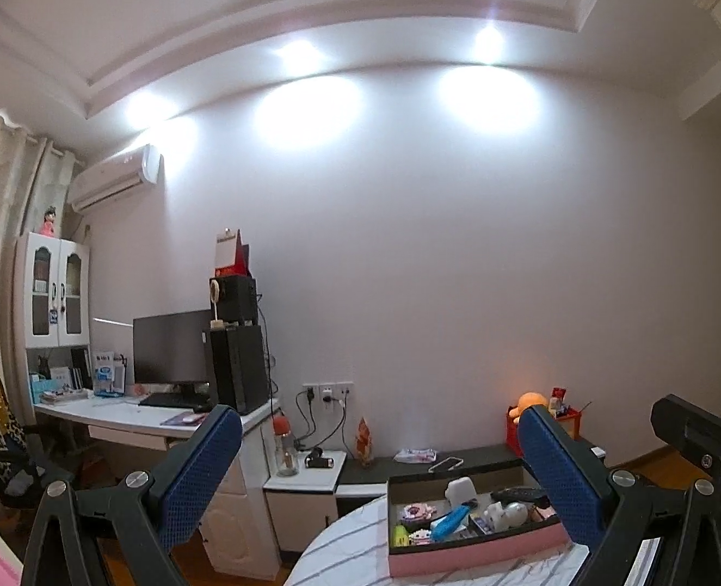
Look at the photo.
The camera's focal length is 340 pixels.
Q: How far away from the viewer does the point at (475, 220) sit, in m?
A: about 1.554 meters
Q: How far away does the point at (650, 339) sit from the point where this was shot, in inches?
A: about 54.6 inches
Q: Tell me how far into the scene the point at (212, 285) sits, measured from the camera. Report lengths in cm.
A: about 132.9 centimeters
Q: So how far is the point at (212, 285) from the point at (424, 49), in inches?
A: about 67.8 inches
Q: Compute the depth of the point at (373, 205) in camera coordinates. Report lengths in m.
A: about 1.609 meters
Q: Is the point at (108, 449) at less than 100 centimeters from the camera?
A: no
